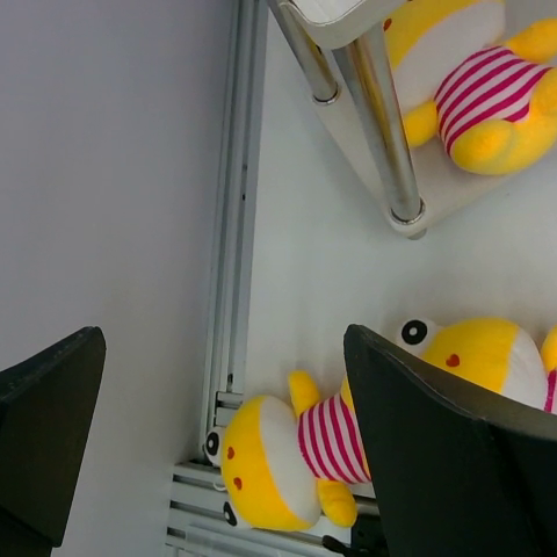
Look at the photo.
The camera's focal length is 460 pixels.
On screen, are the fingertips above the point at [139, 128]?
No.
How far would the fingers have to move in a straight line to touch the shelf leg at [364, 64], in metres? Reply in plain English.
From the fingertips, the distance to the shelf leg at [364, 64] comes to 0.154 metres.
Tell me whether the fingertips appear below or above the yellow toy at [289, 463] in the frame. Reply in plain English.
In the frame, the fingertips are above the yellow toy at [289, 463].
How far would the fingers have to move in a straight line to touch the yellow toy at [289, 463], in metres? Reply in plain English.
From the fingertips, the distance to the yellow toy at [289, 463] comes to 0.311 metres.
